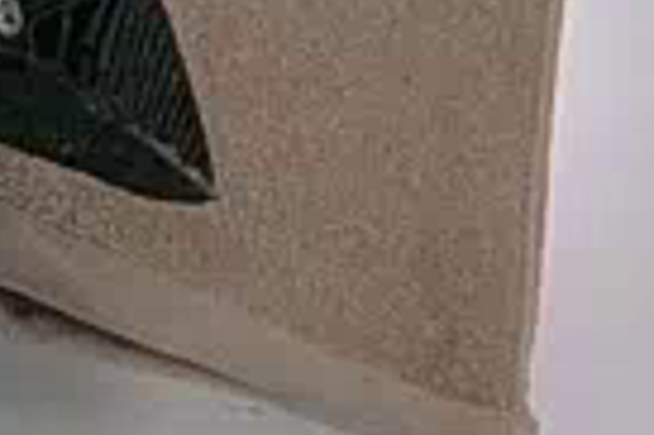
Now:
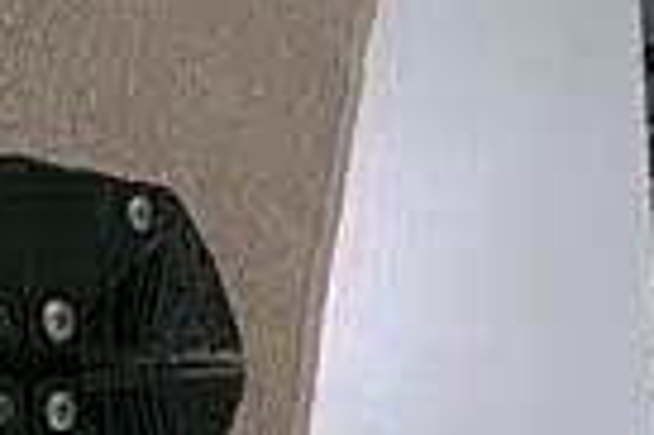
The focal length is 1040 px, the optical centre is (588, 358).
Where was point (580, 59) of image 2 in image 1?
out of view
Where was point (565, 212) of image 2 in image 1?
out of view
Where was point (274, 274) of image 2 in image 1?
out of view
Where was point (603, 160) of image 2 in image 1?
out of view
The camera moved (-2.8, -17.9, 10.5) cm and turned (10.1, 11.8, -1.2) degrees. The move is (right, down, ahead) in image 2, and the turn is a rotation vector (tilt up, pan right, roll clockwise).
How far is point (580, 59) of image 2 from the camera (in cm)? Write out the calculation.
Match in image 1: out of view, so can't triangulate
Estimated depth ≈ 55.1 cm
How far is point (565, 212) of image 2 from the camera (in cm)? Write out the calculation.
Match in image 1: out of view, so can't triangulate
Estimated depth ≈ 48.5 cm
